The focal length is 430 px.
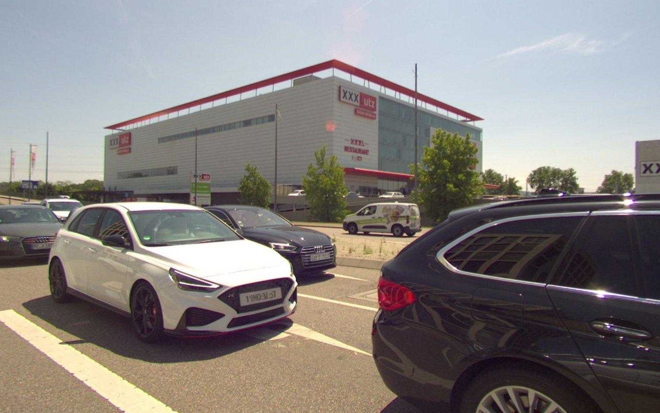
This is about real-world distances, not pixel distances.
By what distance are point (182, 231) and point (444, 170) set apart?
28.9 m

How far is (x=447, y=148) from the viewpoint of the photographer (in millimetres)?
35308

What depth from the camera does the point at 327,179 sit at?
41.7 meters

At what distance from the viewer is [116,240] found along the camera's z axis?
484 cm

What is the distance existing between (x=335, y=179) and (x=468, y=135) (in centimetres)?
1387

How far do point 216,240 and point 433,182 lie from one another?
102 ft

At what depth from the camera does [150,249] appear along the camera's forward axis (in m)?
4.57

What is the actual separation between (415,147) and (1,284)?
26.8 metres

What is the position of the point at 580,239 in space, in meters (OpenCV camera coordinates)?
(1.18, 0.15, 2.08)

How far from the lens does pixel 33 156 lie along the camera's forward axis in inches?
2826

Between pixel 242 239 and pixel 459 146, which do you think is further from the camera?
pixel 459 146

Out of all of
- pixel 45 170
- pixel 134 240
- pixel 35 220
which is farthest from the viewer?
pixel 45 170

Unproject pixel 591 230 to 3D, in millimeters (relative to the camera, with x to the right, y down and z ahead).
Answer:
(1258, 111, 2124)

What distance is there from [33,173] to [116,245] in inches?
3260

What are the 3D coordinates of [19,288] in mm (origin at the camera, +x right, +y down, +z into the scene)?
(-5360, 1368, 7148)

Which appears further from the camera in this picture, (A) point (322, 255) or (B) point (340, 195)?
(B) point (340, 195)

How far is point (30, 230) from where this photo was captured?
987cm

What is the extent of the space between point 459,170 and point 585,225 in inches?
1323

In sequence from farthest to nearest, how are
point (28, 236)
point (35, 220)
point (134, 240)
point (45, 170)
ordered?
1. point (45, 170)
2. point (35, 220)
3. point (28, 236)
4. point (134, 240)

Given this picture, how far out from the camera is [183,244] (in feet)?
15.6

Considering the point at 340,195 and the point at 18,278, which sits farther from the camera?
the point at 340,195

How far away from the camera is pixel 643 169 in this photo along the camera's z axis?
3108 cm

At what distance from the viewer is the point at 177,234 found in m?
6.14
